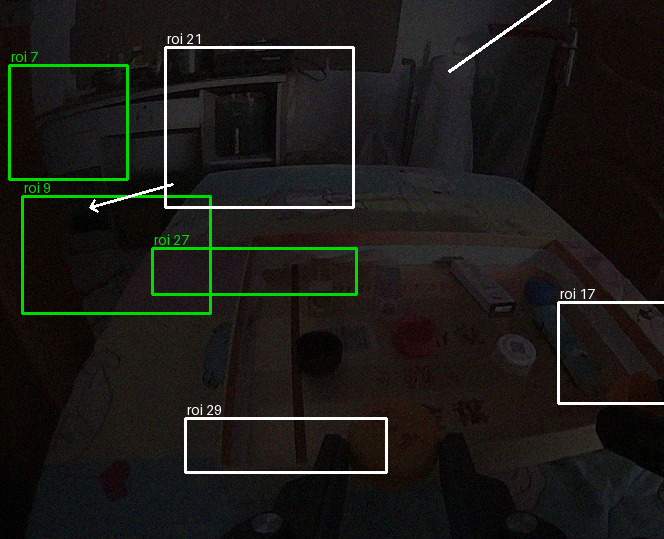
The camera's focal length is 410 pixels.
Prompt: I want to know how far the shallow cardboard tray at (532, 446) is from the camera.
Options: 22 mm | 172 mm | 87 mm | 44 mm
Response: 172 mm

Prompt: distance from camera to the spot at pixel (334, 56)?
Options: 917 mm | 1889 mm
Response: 1889 mm

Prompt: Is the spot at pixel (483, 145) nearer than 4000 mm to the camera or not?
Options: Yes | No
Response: Yes

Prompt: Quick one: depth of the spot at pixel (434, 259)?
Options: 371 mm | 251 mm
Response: 371 mm

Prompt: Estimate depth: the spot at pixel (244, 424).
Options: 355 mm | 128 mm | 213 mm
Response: 213 mm

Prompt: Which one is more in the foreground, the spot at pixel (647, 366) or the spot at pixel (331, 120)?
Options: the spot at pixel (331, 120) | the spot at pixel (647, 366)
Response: the spot at pixel (647, 366)

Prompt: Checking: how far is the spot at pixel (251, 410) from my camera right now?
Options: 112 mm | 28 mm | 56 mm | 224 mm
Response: 224 mm

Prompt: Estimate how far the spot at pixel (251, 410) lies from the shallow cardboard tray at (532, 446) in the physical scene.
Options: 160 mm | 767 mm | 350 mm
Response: 160 mm

